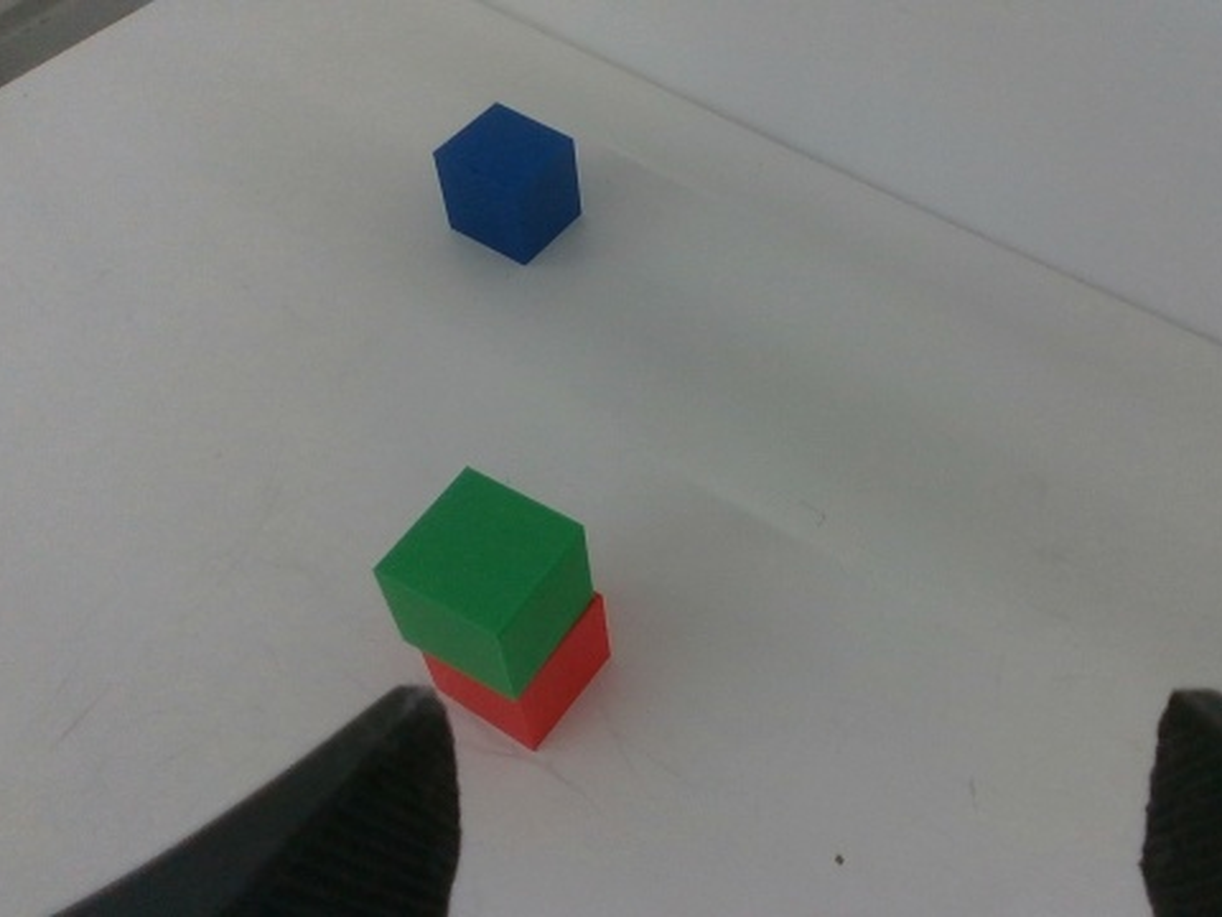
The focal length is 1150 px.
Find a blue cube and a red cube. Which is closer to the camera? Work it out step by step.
Blue cube: pixel (507, 184), depth ≈ 56.8 cm
Red cube: pixel (538, 691), depth ≈ 42.6 cm
Comparison: 42.6 < 56.8
Closer to the camera: red cube
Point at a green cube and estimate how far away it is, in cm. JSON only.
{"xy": [482, 574], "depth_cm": 38.6}
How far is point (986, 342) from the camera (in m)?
0.595
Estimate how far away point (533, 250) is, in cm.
60.9
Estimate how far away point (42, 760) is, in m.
0.443
